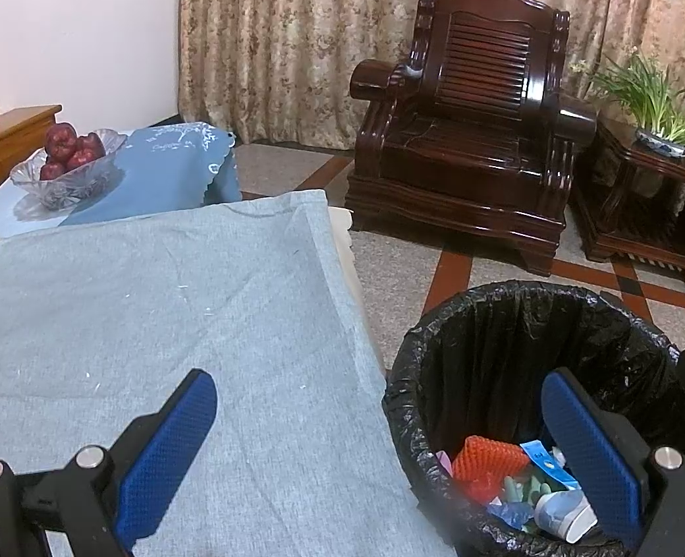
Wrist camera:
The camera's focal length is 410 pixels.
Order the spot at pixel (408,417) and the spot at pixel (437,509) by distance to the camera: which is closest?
the spot at pixel (437,509)

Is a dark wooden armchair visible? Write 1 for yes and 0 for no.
1

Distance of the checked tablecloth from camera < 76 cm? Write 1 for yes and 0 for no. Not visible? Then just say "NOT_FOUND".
NOT_FOUND

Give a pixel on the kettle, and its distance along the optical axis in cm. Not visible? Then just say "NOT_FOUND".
NOT_FOUND

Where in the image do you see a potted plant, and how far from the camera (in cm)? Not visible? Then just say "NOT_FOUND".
(667,114), 111.1 cm

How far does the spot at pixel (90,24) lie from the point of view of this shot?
146.6 cm

